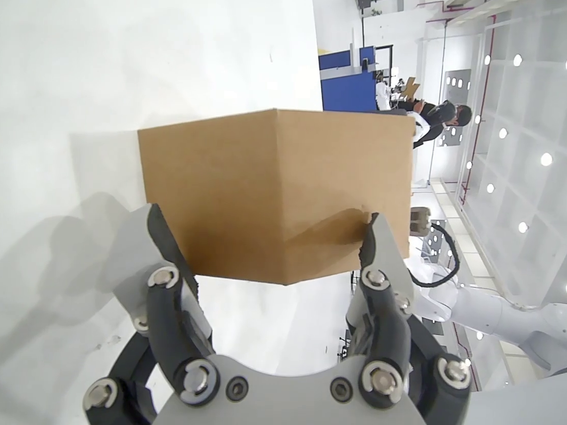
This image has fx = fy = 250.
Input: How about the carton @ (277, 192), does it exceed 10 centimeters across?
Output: no
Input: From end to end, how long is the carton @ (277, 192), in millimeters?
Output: close to 147 millimeters
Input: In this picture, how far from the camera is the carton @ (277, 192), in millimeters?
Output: Looks like 104 millimeters.
